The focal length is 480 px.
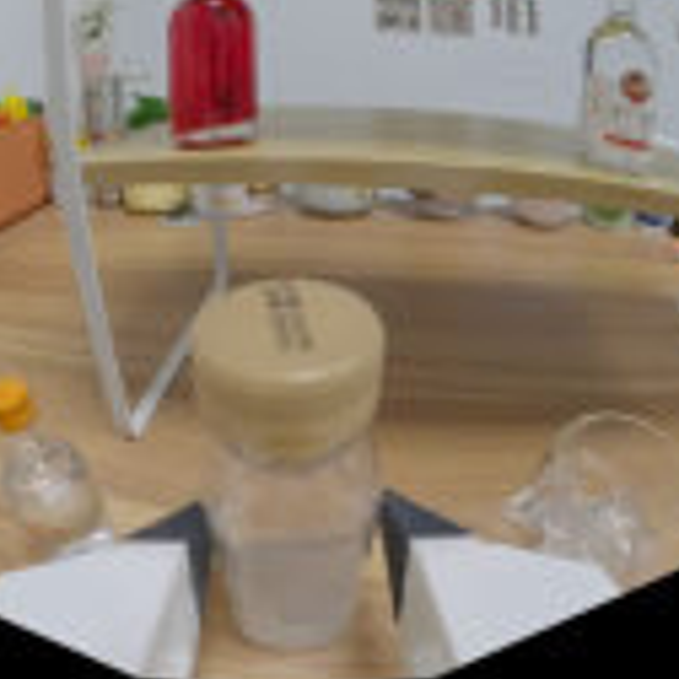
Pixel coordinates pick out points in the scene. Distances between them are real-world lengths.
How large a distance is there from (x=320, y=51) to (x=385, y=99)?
33.8cm

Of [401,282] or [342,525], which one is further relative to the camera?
[401,282]

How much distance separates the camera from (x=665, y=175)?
184mm

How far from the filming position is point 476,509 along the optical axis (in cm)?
22.3

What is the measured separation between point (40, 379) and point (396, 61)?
73.22 inches

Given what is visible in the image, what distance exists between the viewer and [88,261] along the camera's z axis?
18.7cm

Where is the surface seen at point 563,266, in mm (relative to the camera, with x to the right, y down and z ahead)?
(251, -72, 479)

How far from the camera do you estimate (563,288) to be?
43.5 centimetres

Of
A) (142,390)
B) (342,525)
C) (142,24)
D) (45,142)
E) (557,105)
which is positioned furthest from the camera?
(557,105)

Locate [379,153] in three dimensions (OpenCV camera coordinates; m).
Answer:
(0.016, -0.069, 0.168)

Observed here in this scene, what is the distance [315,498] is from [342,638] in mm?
106

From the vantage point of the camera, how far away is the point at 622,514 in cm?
15.1

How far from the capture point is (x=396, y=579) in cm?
11.4

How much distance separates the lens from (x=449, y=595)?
77 millimetres

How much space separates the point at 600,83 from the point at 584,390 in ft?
0.698

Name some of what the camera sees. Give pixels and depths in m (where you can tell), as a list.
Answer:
- wooden table (493, 342): 0.352 m
- clear jar (293, 487)
- glass (600, 482)
- shelf (439, 153)
- red bottle (212, 61): 0.155 m

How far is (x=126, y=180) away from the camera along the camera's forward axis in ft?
0.548

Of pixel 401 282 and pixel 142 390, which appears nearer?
pixel 142 390
